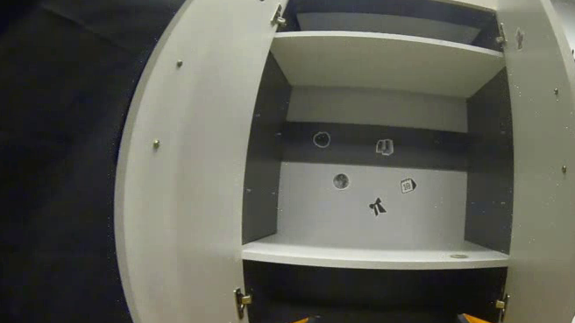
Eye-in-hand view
- please estimate depth for the spot at (249, 179)
1) 500 millimeters
2) 816 millimeters
3) 306 millimeters
4) 188 millimeters
- 1
- please estimate depth for the spot at (167, 94)
1) 632 millimeters
2) 236 millimeters
3) 386 millimeters
4) 1034 millimeters
- 2
- please estimate depth for the spot at (245, 63)
1) 404 millimeters
2) 837 millimeters
- 1
- please estimate depth for the spot at (244, 89)
1) 284 millimeters
2) 420 millimeters
3) 622 millimeters
- 2
